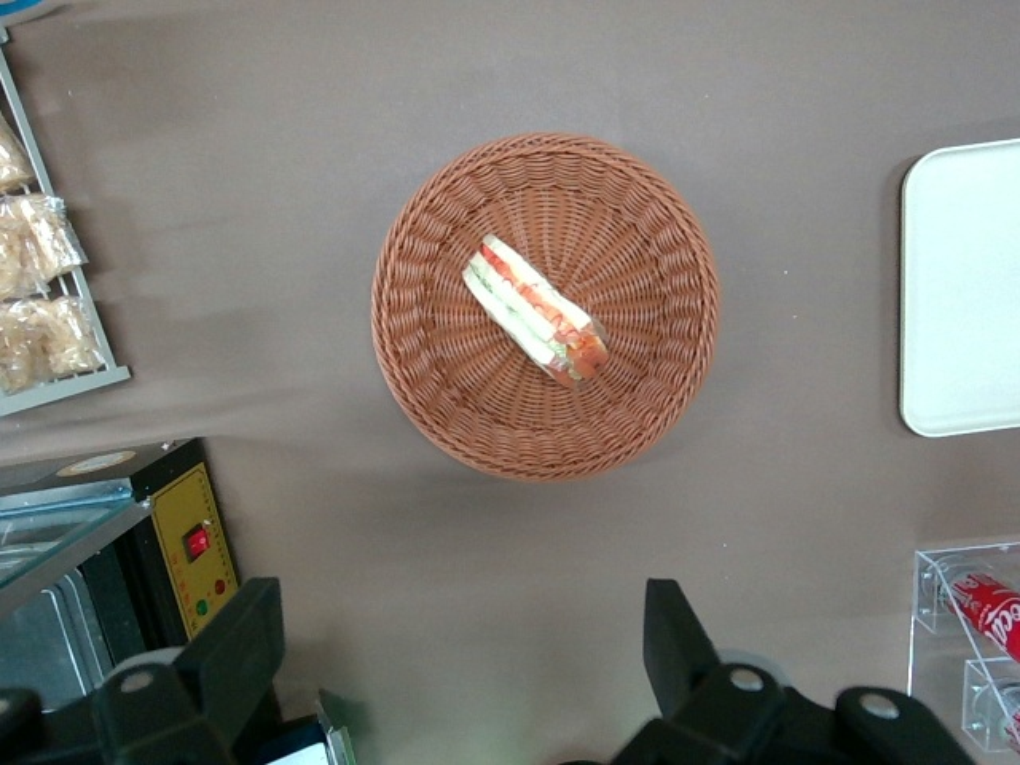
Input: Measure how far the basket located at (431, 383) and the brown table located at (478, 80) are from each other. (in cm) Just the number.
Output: 26.7
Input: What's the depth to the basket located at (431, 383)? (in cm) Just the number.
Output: 55.9
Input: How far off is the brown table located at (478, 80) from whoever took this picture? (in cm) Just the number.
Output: 53.3
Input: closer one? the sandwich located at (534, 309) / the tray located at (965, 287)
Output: sandwich
